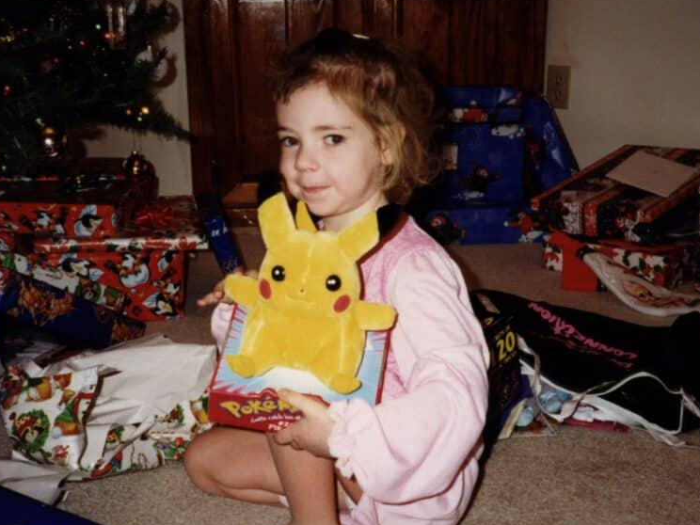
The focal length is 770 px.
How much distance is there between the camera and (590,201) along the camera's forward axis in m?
1.90

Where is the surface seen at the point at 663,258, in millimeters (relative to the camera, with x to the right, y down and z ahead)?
(742, -10, 1808)

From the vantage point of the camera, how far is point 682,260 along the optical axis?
1867 millimetres

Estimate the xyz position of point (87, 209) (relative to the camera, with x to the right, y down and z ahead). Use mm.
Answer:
(-537, -109, 1572)

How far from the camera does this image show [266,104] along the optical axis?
7.95 ft

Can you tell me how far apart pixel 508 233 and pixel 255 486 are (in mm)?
1397

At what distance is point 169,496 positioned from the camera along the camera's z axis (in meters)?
1.05

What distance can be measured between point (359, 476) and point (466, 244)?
1.55 metres

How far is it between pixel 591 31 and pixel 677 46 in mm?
303

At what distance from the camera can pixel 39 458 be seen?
1.07 m

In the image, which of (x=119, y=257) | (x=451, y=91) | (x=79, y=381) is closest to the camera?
(x=79, y=381)

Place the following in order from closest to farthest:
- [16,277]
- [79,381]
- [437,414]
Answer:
[437,414] < [79,381] < [16,277]

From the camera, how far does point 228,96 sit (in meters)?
2.41

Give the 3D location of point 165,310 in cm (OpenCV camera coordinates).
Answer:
(-40, 10, 166)

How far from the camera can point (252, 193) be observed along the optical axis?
2.47 metres

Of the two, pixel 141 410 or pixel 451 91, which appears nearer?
pixel 141 410

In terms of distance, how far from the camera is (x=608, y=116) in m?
2.32

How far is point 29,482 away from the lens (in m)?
1.02

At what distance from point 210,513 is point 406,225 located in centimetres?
47

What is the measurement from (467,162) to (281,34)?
0.71 meters

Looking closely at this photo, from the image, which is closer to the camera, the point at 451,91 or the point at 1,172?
the point at 1,172

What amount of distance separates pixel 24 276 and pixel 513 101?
149 cm

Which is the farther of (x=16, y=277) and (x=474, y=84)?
(x=474, y=84)
